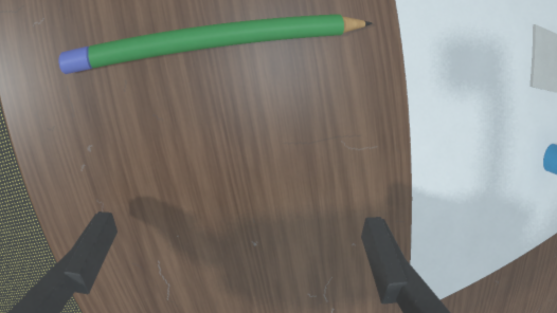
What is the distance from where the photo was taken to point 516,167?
0.218 m

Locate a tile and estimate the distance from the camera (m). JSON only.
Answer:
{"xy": [546, 59], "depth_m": 0.200}

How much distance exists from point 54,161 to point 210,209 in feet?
0.269

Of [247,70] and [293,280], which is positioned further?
[293,280]

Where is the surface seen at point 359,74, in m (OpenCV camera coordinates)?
(0.041, -0.041, 0.170)

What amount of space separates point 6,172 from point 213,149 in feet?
2.690

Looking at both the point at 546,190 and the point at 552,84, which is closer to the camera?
the point at 552,84

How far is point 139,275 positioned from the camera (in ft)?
0.555

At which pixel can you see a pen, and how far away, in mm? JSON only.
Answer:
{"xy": [205, 39], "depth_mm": 139}

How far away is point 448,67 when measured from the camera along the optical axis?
182 mm

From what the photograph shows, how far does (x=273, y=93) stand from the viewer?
6.38 inches

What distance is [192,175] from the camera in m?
0.162

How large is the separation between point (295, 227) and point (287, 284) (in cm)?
3.8

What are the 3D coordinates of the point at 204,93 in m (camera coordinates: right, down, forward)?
(-0.033, -0.029, 0.154)

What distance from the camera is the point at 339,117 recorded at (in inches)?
6.82

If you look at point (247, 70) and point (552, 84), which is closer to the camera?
point (247, 70)

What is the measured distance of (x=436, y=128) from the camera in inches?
7.47

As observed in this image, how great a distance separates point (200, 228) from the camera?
17.0cm

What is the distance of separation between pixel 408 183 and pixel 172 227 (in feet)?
0.439
